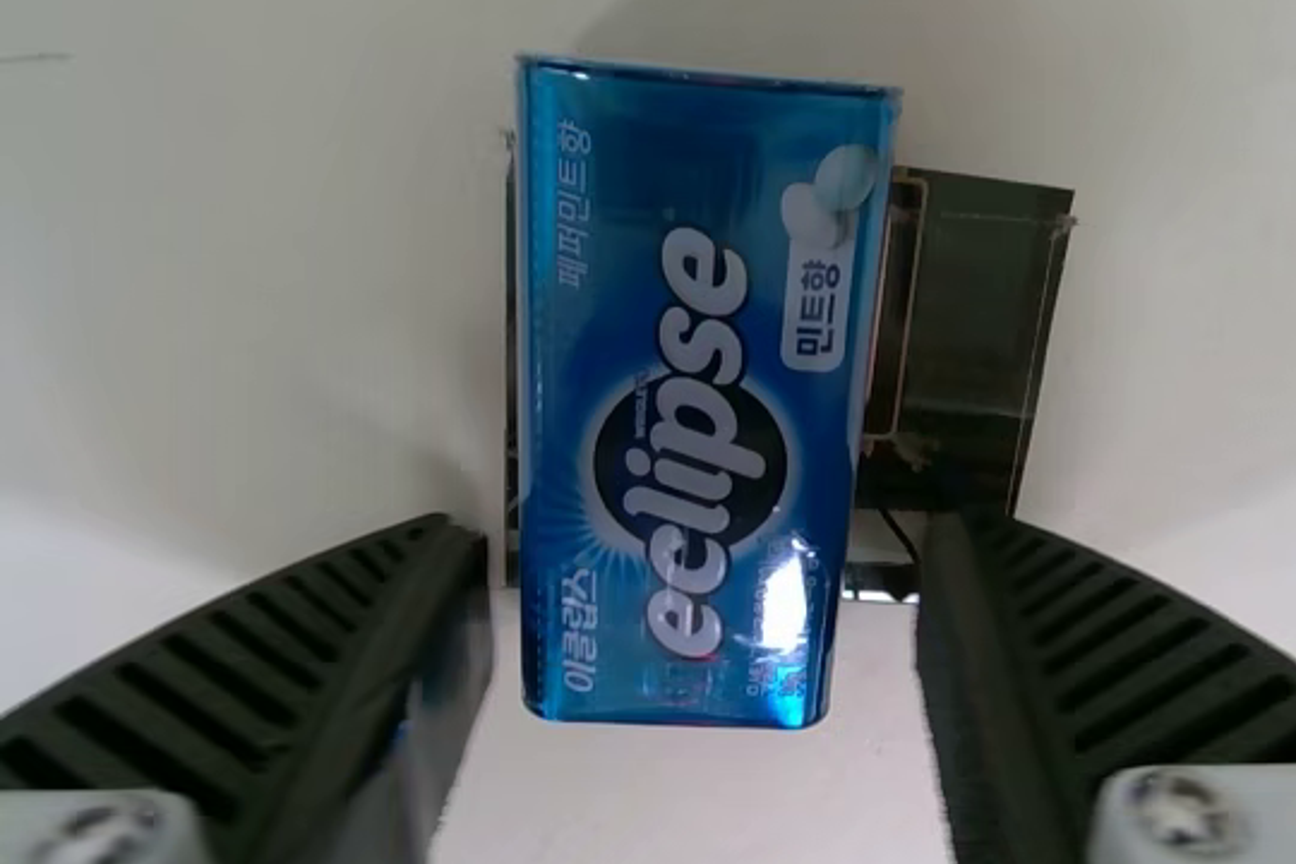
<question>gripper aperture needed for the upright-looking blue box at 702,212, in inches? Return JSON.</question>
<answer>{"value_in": 1.5}</answer>
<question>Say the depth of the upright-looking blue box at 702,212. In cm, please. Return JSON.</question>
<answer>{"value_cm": 9.4}</answer>
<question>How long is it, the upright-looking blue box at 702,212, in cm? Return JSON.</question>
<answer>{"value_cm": 7.3}</answer>
